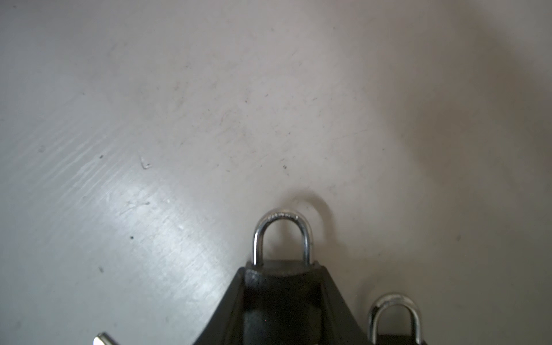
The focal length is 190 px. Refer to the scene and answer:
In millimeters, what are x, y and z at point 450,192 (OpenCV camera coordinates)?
(89, 12, 103)

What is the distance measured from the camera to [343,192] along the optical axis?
10.2 centimetres

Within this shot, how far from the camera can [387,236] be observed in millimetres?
102

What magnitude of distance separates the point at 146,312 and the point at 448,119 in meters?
0.18

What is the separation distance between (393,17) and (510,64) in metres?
0.07

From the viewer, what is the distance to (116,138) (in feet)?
0.33

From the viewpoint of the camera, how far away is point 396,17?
0.10 metres

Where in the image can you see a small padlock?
[280, 216]

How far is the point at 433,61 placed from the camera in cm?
10.4

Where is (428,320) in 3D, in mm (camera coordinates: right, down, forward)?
(77, 76, 102)

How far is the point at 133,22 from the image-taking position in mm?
101

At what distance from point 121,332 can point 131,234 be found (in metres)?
0.05

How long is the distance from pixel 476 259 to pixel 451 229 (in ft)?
0.07

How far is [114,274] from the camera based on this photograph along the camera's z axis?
99 millimetres

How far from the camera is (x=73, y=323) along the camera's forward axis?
98 millimetres
